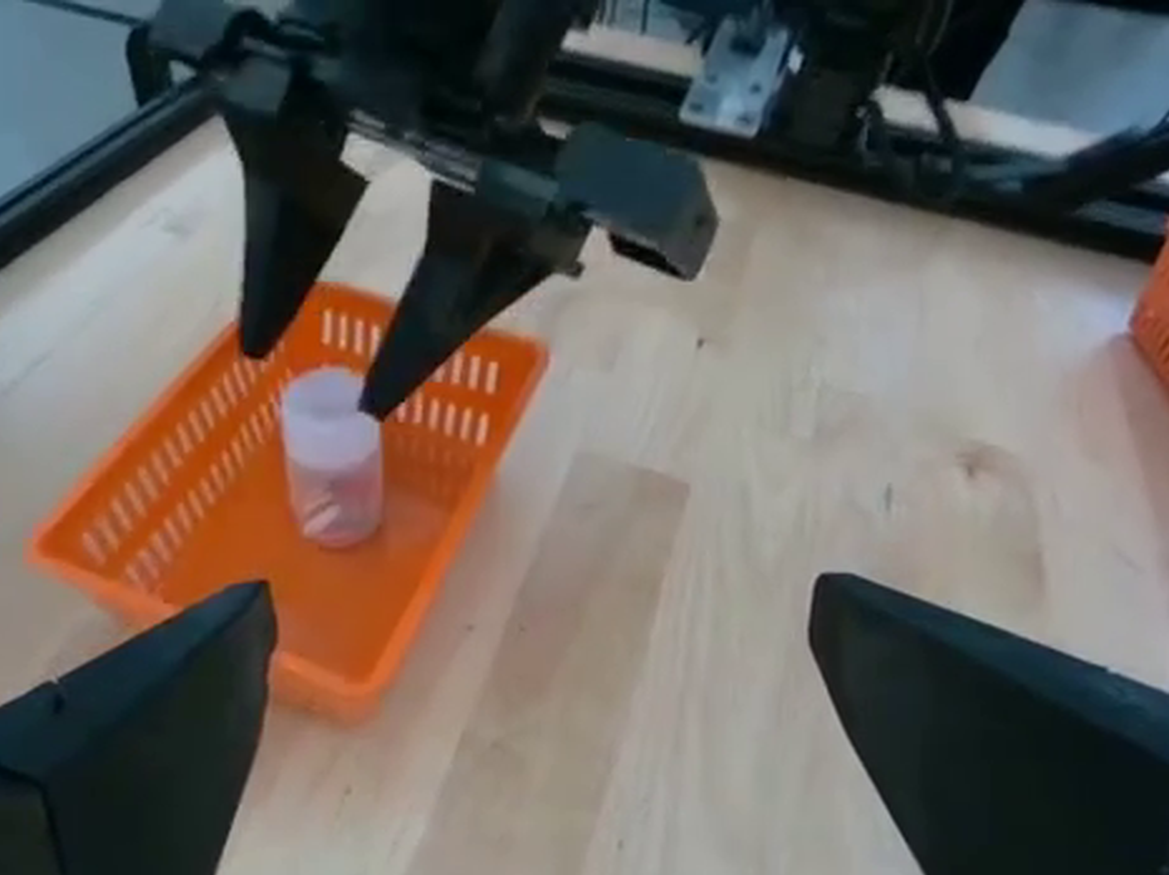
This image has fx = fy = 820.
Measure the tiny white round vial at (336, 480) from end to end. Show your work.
Physical size: about 6.6 cm
Edges: (324, 368), (343, 545)
Size in pixels = sqrt((343 - 324)^2 + (545 - 368)^2) = 178 px
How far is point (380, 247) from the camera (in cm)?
44.0
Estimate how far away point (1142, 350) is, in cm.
41.5
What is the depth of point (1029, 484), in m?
0.352
